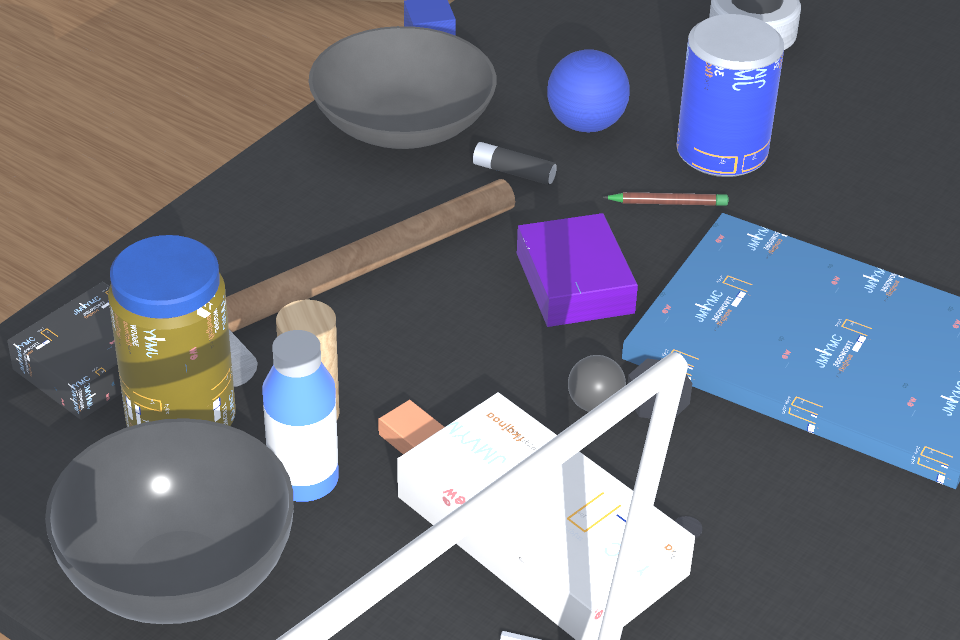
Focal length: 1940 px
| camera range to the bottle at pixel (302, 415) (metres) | 1.22 |
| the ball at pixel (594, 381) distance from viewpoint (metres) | 1.31 |
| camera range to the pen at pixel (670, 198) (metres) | 1.51 |
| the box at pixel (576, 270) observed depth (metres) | 1.41 |
